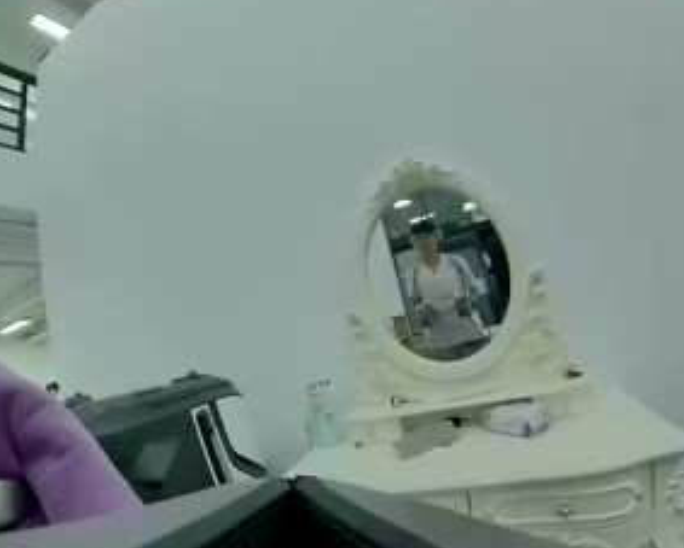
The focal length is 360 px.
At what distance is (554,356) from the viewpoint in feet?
3.346

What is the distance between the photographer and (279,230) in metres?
1.321

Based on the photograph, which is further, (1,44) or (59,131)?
(1,44)

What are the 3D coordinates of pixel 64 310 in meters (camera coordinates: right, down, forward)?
(-1.602, 0.188, 1.754)

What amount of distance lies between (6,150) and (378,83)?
245.3 centimetres

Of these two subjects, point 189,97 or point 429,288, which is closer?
point 429,288

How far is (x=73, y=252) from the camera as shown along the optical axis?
174.0cm

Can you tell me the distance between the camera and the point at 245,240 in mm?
1361

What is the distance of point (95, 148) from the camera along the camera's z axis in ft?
5.690

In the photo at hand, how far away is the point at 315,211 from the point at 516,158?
0.687 metres

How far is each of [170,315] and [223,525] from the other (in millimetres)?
1562

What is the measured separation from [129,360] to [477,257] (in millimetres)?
1567

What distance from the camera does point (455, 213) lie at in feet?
3.894

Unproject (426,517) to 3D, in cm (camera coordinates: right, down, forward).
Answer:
(2.2, 5.9, 7.8)

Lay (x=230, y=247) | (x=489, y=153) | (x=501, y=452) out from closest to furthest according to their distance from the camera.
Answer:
(x=501, y=452)
(x=489, y=153)
(x=230, y=247)

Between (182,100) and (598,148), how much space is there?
1.673 meters

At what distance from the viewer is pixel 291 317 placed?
1283 millimetres

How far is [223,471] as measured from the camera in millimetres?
902

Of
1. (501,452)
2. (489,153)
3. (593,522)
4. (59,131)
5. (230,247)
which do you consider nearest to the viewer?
(593,522)

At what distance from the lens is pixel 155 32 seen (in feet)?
5.450

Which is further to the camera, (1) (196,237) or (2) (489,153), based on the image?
(1) (196,237)

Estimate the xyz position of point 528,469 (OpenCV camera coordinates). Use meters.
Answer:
(0.415, 0.415, 0.697)

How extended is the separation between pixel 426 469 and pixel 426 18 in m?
1.485
